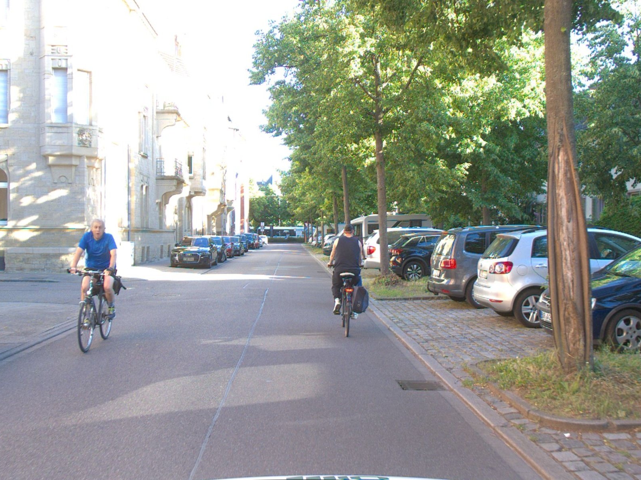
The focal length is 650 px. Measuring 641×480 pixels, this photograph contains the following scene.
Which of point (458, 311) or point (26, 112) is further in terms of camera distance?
point (26, 112)

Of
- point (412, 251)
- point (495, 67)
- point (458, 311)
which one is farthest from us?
point (412, 251)

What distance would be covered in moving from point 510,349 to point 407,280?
10204mm

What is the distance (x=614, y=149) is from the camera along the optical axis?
15.1m

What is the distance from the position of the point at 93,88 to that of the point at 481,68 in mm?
19707

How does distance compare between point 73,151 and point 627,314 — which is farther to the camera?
point 73,151

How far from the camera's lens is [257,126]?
32070 millimetres

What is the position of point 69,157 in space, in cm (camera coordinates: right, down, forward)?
(-940, -293, 2400)

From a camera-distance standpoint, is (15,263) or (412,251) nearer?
(412,251)

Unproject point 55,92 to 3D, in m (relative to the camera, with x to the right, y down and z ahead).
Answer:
(-9.94, -5.28, 23.98)

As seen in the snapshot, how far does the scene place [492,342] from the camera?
30.3ft

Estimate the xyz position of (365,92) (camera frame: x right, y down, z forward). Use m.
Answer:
(1.33, -4.14, 18.99)

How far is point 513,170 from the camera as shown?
26975mm

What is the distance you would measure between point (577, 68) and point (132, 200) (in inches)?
1066

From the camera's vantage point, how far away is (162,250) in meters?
37.3

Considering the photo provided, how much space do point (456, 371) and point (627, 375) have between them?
1.88 metres

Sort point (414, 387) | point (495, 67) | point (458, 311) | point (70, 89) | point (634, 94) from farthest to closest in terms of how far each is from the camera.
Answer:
point (70, 89) → point (634, 94) → point (458, 311) → point (495, 67) → point (414, 387)

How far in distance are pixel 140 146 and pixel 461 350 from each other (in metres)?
27.0

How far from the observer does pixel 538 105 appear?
24.4 meters

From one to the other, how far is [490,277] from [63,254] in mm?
18056

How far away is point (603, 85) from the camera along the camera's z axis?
15.1 metres

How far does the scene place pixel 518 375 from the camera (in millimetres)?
6710

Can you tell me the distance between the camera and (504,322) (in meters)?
11.2
